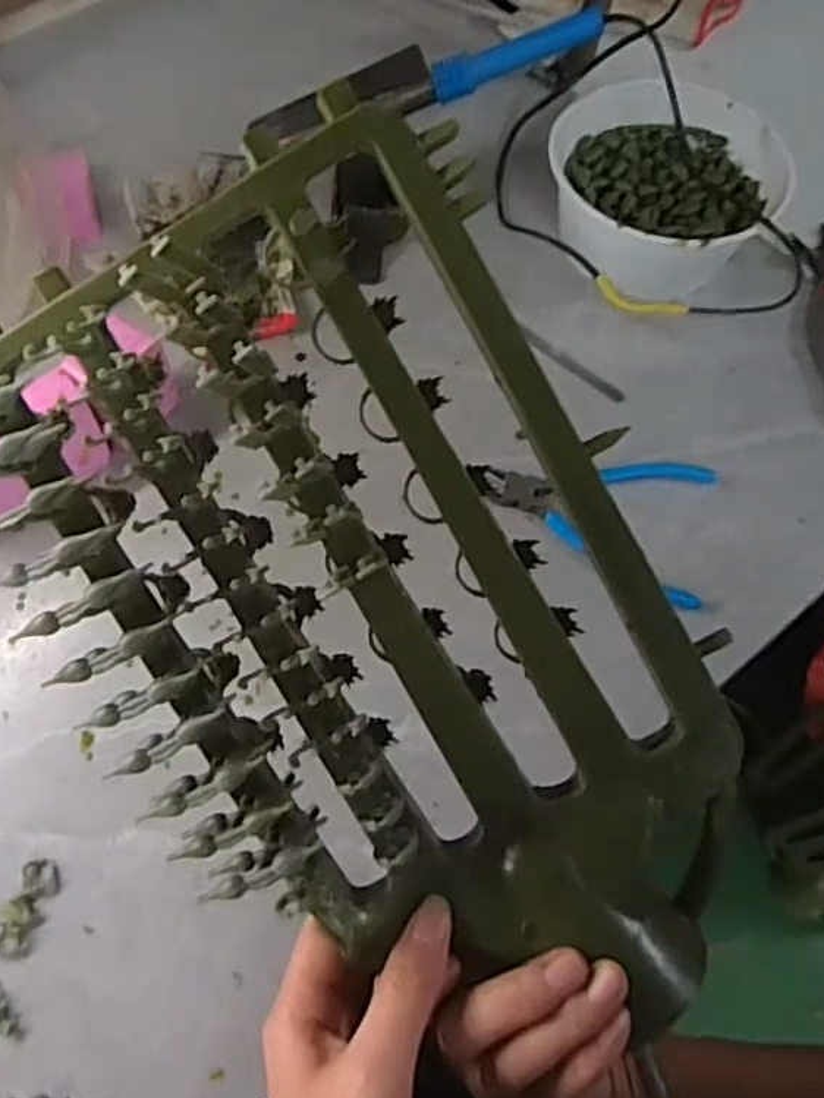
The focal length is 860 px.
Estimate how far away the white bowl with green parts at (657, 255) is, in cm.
63.6
